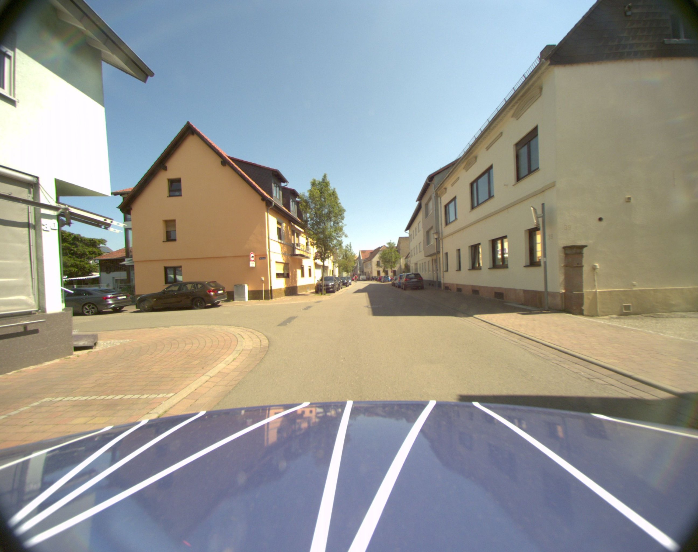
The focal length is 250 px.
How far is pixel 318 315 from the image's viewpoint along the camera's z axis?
9.74 meters

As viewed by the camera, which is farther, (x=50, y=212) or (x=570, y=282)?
(x=570, y=282)

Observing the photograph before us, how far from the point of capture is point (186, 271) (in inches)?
646

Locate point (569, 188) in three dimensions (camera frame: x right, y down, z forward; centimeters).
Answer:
(708, -291, 792)

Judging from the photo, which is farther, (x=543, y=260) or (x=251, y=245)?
(x=251, y=245)

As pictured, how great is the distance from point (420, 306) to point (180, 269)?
16.2 metres

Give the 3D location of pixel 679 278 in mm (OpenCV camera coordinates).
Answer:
(10465, -24, 7788)

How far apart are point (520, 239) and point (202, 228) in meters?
17.9

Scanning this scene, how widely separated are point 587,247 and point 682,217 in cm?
297

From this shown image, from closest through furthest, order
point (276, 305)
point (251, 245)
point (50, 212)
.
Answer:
point (50, 212)
point (276, 305)
point (251, 245)

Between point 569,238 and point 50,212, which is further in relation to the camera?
point 569,238

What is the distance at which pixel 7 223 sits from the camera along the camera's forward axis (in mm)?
4368

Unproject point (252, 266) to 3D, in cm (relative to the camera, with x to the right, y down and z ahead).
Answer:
(-628, -76, 1566)

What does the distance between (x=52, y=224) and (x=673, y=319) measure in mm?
13182

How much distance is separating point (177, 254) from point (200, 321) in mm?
9337

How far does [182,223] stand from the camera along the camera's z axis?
16.3m

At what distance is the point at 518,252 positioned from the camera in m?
10.2

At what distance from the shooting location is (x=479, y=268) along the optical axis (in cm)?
1375

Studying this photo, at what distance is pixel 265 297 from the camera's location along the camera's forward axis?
52.5 ft

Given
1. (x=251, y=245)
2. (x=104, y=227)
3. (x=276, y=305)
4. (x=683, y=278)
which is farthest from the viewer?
(x=251, y=245)

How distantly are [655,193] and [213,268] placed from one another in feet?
67.9

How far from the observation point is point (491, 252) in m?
12.5

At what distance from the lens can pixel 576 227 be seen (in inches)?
313
